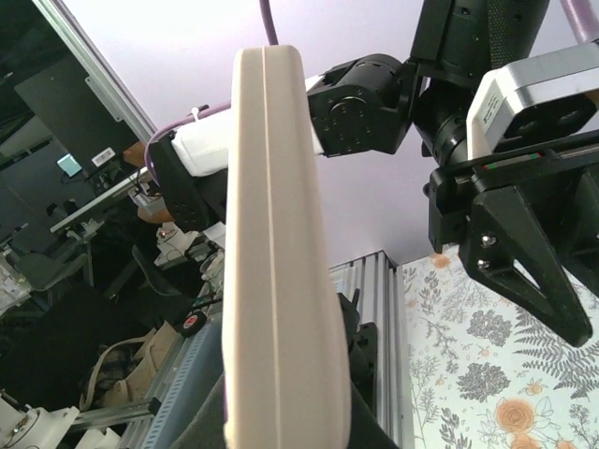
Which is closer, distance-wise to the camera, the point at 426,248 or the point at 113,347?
the point at 426,248

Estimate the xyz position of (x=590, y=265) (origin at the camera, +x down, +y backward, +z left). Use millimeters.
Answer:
(22, -221, -156)

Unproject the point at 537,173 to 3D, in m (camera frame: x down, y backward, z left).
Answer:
(-0.026, -0.212, -0.123)

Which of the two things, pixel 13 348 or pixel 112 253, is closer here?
pixel 13 348

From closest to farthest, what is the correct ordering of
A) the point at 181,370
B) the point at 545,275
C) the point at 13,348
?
the point at 545,275, the point at 181,370, the point at 13,348

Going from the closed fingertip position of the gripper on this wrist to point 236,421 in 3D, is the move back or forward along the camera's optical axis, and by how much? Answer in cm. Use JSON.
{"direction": "back", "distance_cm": 4.3}

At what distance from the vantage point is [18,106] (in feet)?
12.65

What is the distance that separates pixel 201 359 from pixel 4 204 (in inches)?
136.55

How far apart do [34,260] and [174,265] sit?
85.39 inches

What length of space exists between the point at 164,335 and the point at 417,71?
4.294 ft

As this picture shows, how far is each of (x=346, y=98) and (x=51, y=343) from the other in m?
1.42

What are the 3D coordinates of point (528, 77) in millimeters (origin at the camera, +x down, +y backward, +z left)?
(-62, -174, -96)

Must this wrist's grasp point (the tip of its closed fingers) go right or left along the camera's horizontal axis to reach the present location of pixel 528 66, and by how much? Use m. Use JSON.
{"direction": "right", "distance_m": 0.100}

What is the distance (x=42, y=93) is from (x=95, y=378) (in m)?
0.88

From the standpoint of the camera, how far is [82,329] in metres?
1.38

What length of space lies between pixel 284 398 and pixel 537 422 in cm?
52.2

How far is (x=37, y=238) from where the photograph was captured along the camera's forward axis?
3424 millimetres

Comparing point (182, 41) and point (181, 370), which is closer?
point (182, 41)

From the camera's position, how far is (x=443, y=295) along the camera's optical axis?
687 mm

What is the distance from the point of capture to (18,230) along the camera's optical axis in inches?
128.74

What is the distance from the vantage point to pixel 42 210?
3601mm

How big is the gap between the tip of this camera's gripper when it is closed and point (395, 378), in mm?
559

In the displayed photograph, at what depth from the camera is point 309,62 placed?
0.69m

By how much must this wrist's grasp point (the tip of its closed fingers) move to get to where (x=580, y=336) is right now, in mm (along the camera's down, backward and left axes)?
(15, -89, -128)

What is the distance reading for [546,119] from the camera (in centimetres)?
19.2

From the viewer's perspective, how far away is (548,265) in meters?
0.19

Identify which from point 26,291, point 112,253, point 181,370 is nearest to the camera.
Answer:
point 181,370
